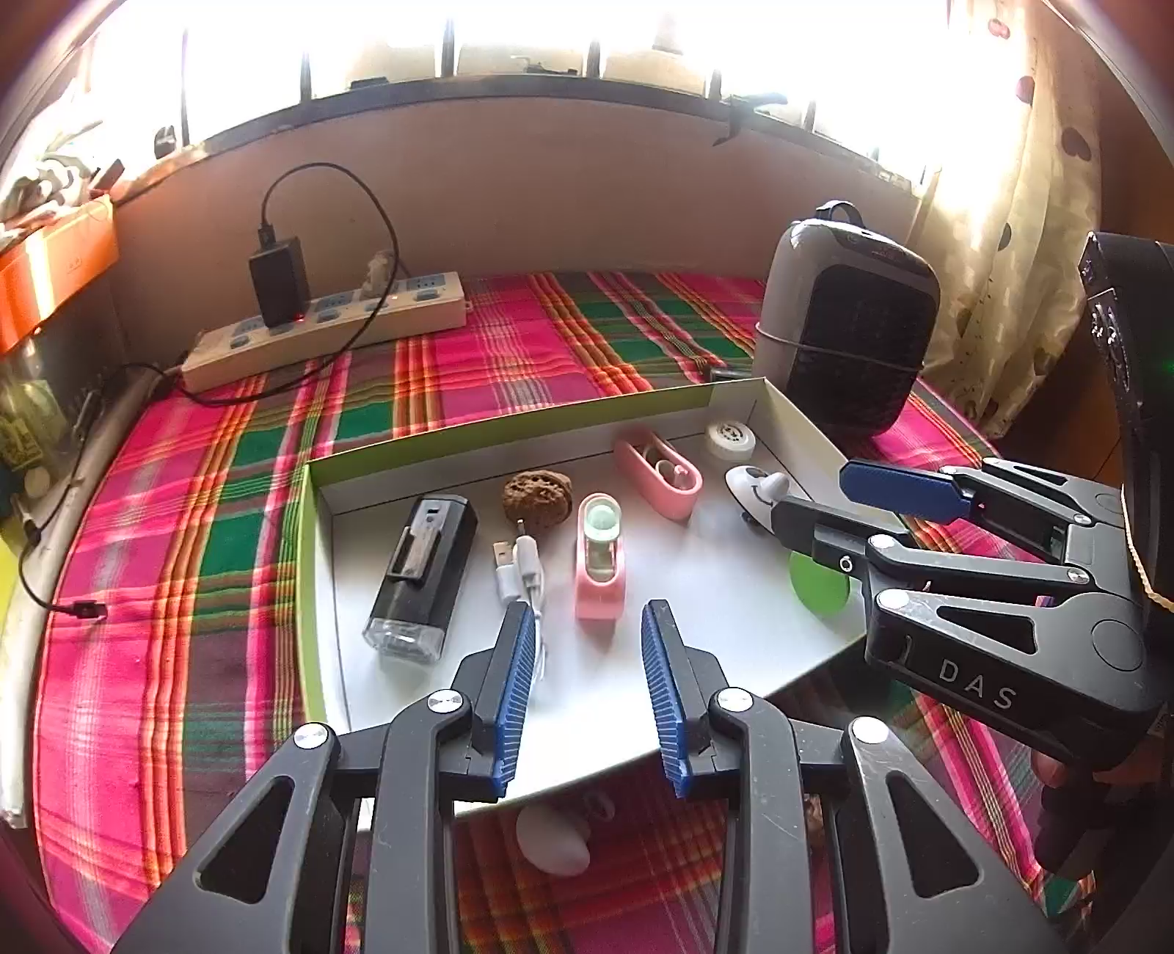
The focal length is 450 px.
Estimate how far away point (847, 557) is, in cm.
11.8
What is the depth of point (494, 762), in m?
0.07
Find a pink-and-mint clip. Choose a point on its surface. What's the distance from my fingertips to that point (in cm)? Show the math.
Where the fingertips would meet: pixel (586, 616), depth ≈ 13.1 cm
Pink-and-mint clip: pixel (662, 475), depth ≈ 21.5 cm
Ahead = object depth − fingertip depth = 21.5 − 13.1 = 8.4 cm
Right of the fingertips ≈ 3.6 cm
Down from the fingertips ≈ -4.6 cm
Straight-line distance = √(ahead² + right² + down²) = √(8.4² + 3.6² + (-4.6)²) = 10.2 cm
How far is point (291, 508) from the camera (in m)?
0.19
